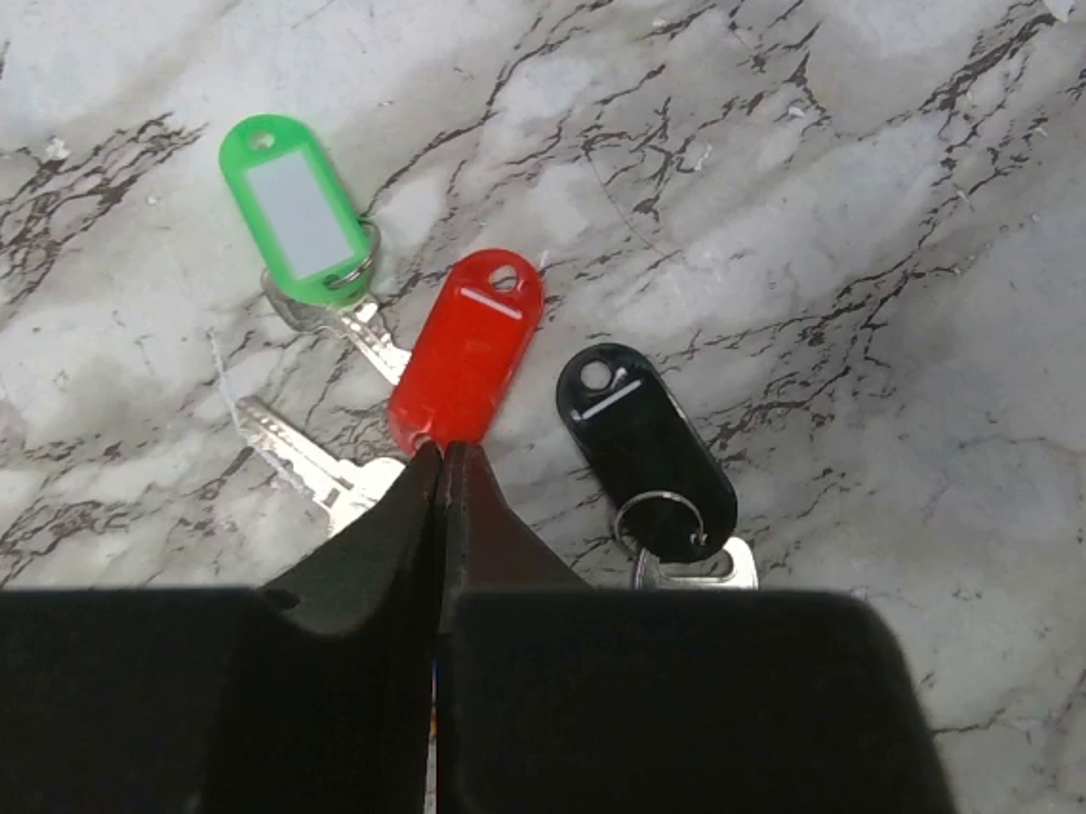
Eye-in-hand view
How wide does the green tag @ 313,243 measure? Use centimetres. Close to 2.2 cm.
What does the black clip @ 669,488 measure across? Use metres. It's about 0.021 m across.
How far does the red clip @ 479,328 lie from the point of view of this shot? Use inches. I'd say 6.1 in.
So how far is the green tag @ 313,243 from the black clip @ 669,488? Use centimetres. Estimated: 9.1 cm.
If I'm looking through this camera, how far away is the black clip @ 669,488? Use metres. About 0.151 m from the camera.
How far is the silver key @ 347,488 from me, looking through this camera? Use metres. Depth: 0.166 m.
